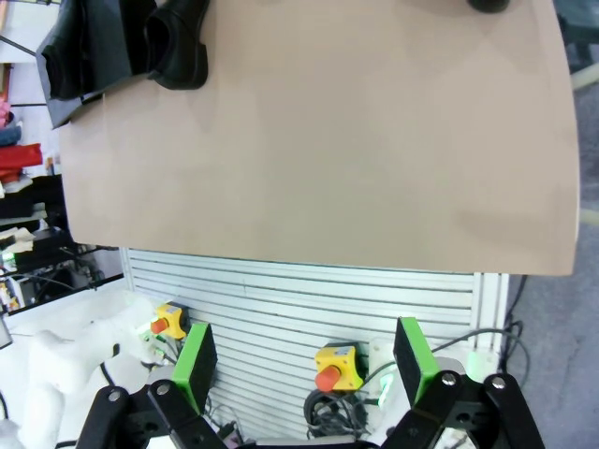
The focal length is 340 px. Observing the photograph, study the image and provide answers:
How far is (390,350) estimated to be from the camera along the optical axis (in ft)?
1.944

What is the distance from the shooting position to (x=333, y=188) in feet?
1.461

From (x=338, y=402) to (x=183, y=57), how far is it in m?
0.716

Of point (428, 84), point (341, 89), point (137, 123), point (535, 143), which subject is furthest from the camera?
point (137, 123)

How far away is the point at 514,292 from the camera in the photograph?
1106 mm

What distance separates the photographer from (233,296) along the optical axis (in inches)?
30.52

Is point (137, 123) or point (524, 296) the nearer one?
point (137, 123)

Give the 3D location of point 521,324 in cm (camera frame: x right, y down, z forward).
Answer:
(87.4, 36.6, 110.5)

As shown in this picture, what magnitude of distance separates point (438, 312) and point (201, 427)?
1.767 feet

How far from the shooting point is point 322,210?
460 millimetres

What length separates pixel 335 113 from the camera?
1.379ft

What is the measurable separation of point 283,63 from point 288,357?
23.52 inches

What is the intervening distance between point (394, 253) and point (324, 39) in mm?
297

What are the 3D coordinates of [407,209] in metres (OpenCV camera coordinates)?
(0.132, -0.027, 0.401)

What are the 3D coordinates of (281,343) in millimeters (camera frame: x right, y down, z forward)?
(-40, 252, 733)

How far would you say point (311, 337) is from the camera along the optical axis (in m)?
0.688

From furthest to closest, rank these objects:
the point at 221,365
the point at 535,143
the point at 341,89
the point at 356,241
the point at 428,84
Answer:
the point at 221,365
the point at 356,241
the point at 341,89
the point at 428,84
the point at 535,143

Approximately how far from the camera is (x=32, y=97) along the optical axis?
241.2 cm

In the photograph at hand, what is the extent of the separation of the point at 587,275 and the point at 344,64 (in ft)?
3.980

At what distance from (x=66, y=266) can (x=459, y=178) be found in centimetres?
347.6

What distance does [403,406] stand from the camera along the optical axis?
44.2 centimetres

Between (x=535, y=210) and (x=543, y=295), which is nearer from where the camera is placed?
(x=535, y=210)

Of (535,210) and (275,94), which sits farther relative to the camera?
(275,94)
